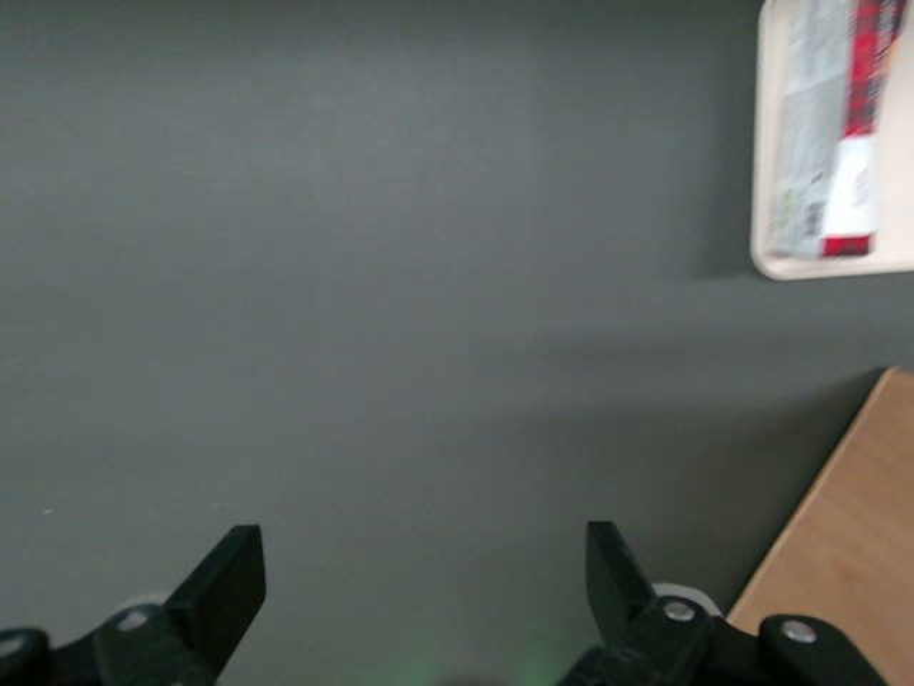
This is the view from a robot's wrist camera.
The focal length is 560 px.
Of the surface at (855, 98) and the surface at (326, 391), the surface at (326, 391) is lower.
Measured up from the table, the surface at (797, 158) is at 5 cm.
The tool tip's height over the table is 42 cm.
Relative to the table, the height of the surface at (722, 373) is 0 cm.
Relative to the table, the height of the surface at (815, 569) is 7 cm.
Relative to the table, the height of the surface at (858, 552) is 10 cm.
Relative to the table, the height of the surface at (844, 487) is 4 cm.
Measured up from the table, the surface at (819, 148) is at 8 cm.
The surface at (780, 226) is 3 cm above the table.
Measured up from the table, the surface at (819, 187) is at 9 cm.
